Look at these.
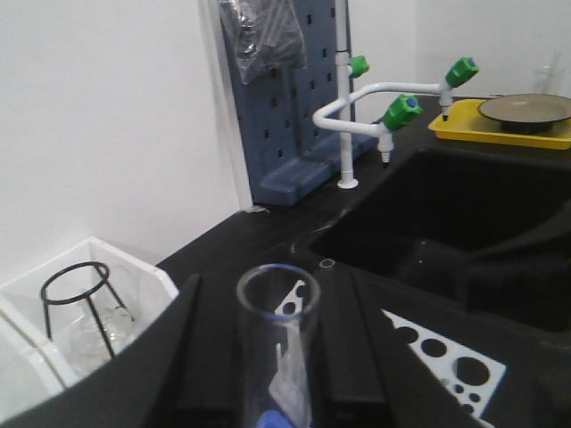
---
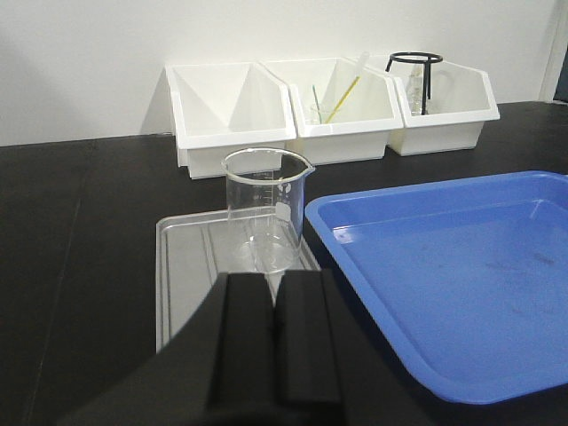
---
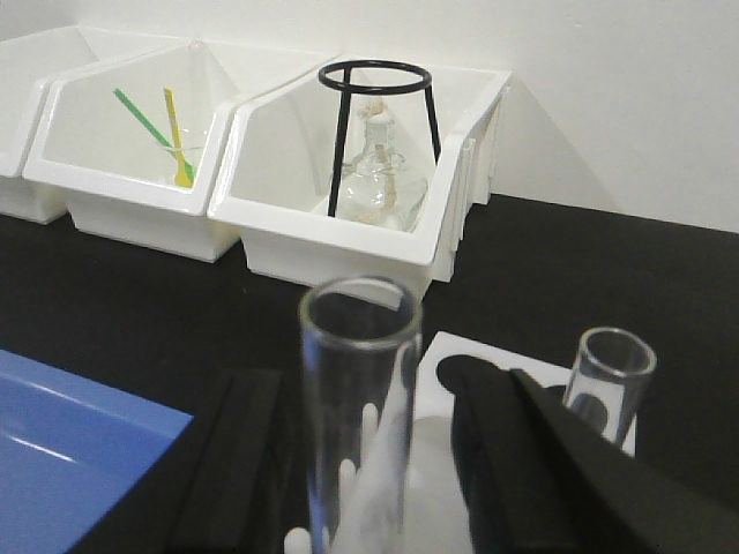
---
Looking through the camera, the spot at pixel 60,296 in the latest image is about 404 mm away.
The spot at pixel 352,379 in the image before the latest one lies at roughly 75 mm from the camera.
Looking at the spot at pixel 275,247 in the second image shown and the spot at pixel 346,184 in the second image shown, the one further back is the spot at pixel 346,184 in the second image shown.
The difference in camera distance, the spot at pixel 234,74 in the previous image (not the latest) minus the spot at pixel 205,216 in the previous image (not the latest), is 252 mm.
